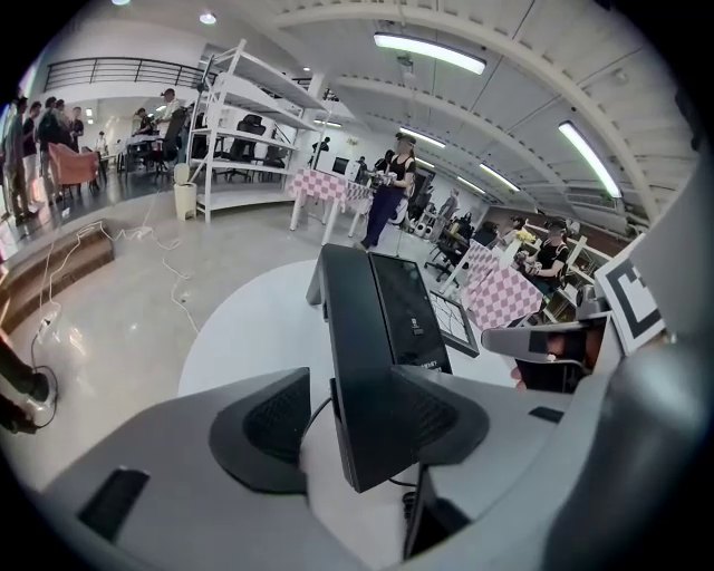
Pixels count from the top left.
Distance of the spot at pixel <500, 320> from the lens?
120.6 centimeters
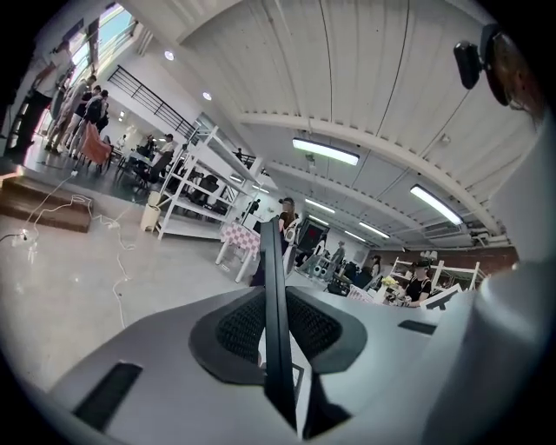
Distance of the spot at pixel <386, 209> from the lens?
290.7 centimeters
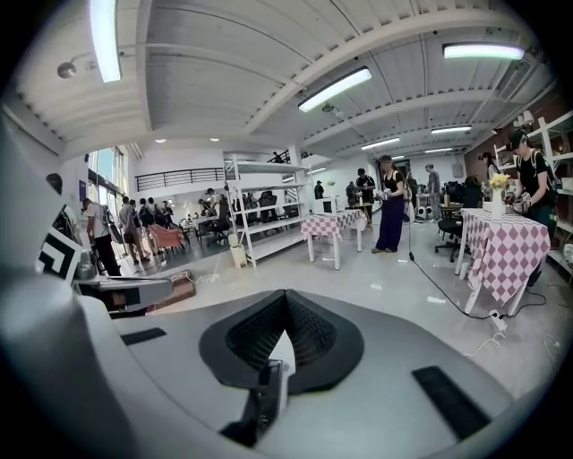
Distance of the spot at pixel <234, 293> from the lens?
160.7 centimeters
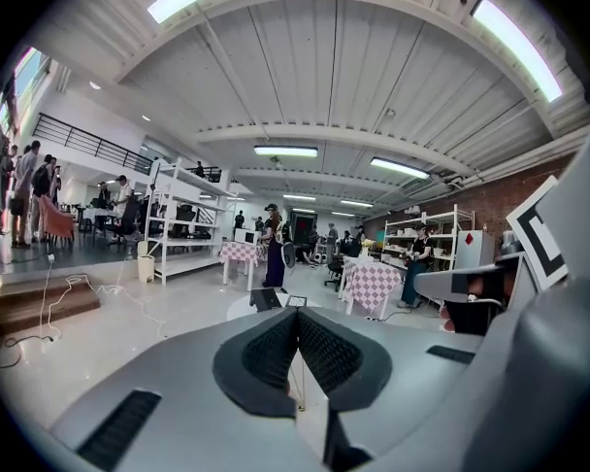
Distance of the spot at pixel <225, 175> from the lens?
385.3 centimeters
